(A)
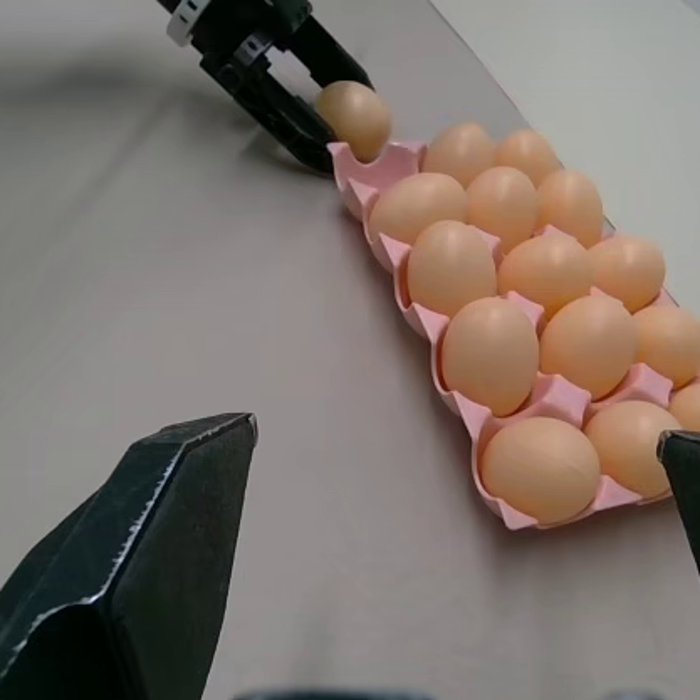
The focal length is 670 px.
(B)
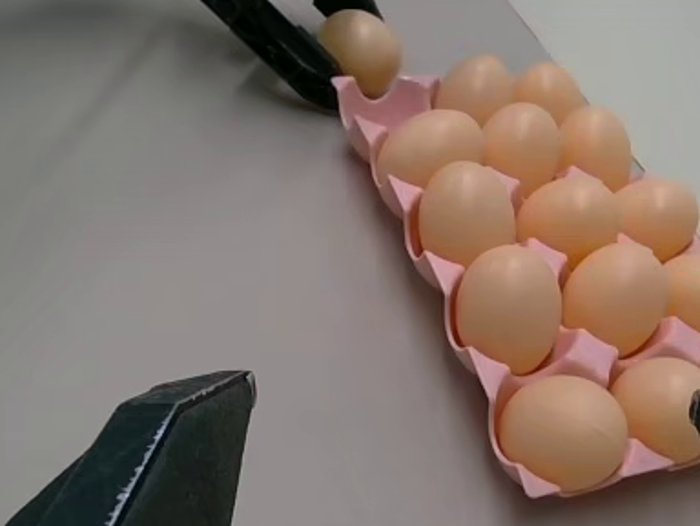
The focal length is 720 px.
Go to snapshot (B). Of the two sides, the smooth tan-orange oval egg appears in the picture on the right.
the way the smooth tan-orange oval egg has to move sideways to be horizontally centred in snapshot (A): left.
